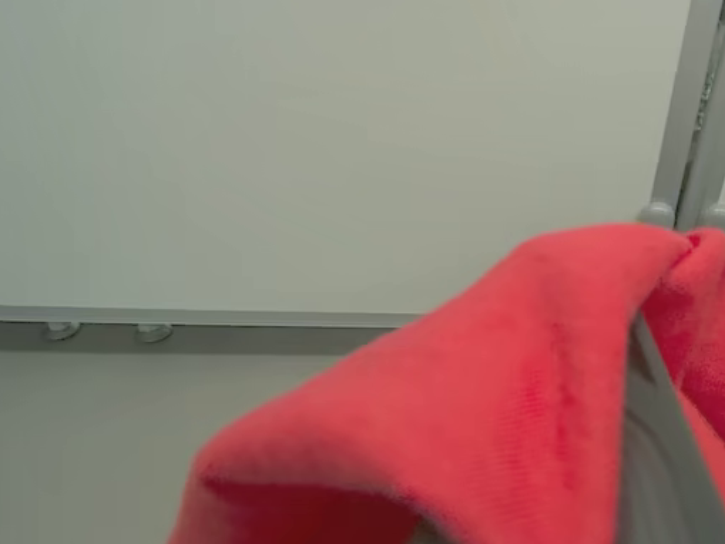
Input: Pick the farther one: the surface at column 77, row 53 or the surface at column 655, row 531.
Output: surface at column 77, row 53
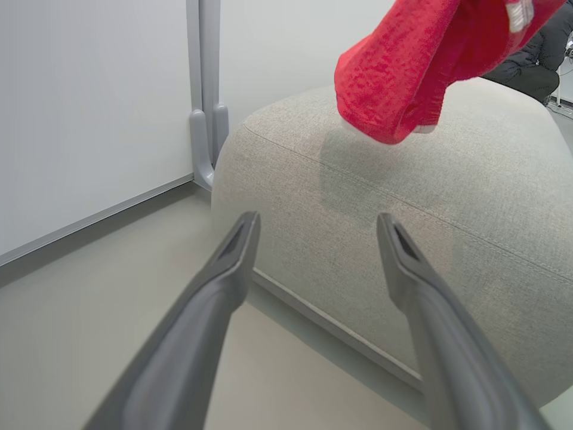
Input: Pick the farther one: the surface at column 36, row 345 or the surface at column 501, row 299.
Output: surface at column 36, row 345
